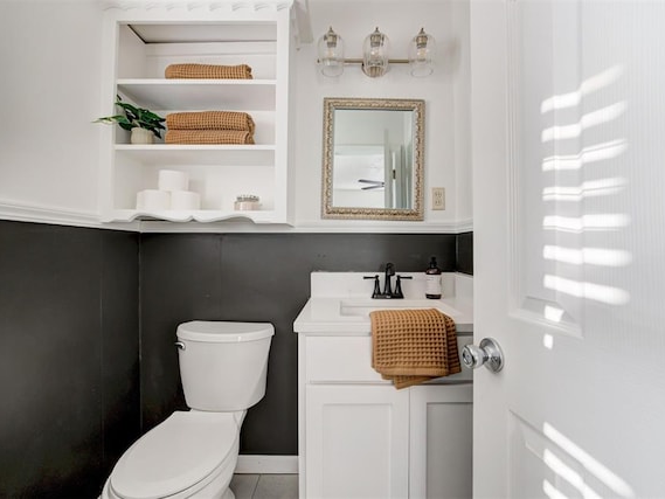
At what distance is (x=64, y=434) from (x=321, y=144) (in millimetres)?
1543

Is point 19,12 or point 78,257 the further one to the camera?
point 78,257

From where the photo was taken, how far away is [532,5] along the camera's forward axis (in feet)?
1.86

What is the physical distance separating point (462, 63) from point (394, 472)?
1.73 m

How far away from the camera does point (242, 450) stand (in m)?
1.75

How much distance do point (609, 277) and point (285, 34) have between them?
1477 mm

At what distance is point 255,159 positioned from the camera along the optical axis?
161 centimetres

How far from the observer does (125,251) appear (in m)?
1.62

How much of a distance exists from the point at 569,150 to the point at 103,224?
5.23 ft

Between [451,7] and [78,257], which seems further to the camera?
[451,7]

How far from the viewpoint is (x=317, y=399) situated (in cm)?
121

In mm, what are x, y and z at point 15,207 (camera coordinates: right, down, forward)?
(-926, -123, 1024)

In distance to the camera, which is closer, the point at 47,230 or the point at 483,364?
the point at 483,364

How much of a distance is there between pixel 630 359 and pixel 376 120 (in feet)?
5.00

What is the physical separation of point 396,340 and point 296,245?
0.77 metres

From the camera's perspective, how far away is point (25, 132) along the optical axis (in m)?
1.06

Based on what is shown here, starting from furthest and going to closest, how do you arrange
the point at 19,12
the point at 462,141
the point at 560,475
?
the point at 462,141 > the point at 19,12 > the point at 560,475

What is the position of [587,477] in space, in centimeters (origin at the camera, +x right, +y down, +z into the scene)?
(34, 31, 47)

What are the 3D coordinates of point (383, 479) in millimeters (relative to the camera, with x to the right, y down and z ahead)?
(177, 792, 1203)

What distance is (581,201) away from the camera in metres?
0.48

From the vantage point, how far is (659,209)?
1.22 ft

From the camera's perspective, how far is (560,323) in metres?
0.52

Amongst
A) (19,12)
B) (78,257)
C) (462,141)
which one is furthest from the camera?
(462,141)
